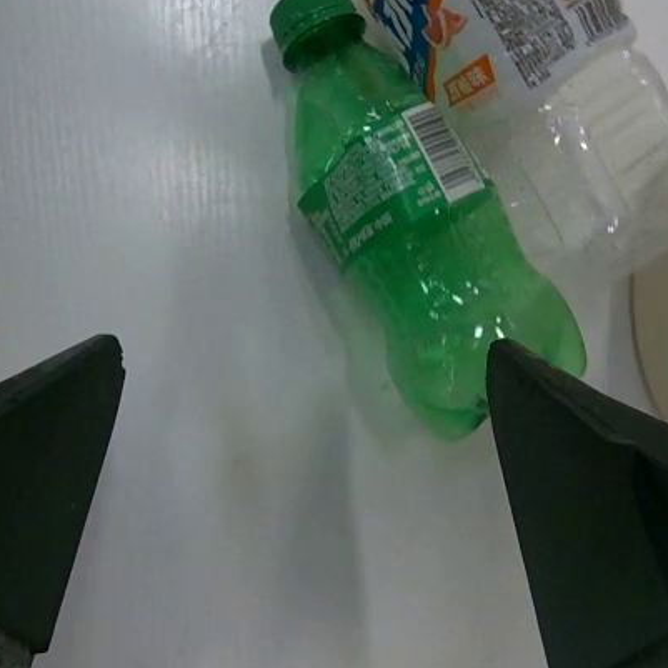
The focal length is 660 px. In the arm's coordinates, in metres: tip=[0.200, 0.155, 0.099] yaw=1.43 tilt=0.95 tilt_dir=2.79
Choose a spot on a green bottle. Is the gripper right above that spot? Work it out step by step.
Green bottle: pixel (422, 234)
Where the gripper would land: (240, 331)
Error right in the image ~ 0.045 m
Error up in the image ~ 0.032 m
Image right, in the arm's axes = (cos(yaw), sin(yaw)) = (cos(1.43), sin(1.43)) = (0.140, 0.990)
Image up, in the arm's axes = (-sin(yaw), cos(yaw)) = (-0.990, 0.140)
Move = error right * image right + error up * image up = 0.045 * (0.140, 0.990) + 0.032 * (-0.990, 0.140) = (-0.025, 0.049) m
New position = tip + move = (0.200, 0.155) + (-0.025, 0.049) = (0.175, 0.204) m
Length of the move = sqrt((-0.025)**2 + 0.049**2) = 0.055 m
Lined up (within 0.02 m)? 0.055 >= 0.02, so no
